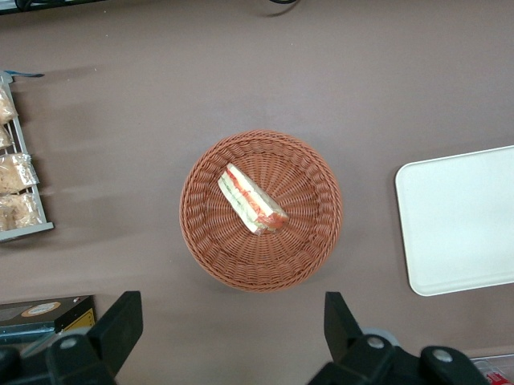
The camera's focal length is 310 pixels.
What's the minimum gripper opening that fits around the sandwich near [250, 200]?
A: 0.027 metres
B: 0.013 metres
C: 0.056 metres
Answer: C
Estimate the distance between the camera and the tray near [462, 220].
A: 0.281 metres
B: 0.606 metres
C: 1.305 metres
D: 2.811 metres
Answer: B
how wide the basket near [312, 241] is?
A: 0.292 metres
B: 0.088 metres
C: 0.160 metres
D: 0.530 metres
Answer: A
Kindly provide the distance between the tray near [462, 220] and the basket near [312, 241].
A: 0.078 metres
B: 0.191 metres
C: 0.122 metres
D: 0.298 metres
Answer: D
Work out which of the sandwich near [250, 200] and the basket near [312, 241] is closer to the camera.
A: the sandwich
B: the basket
Answer: A
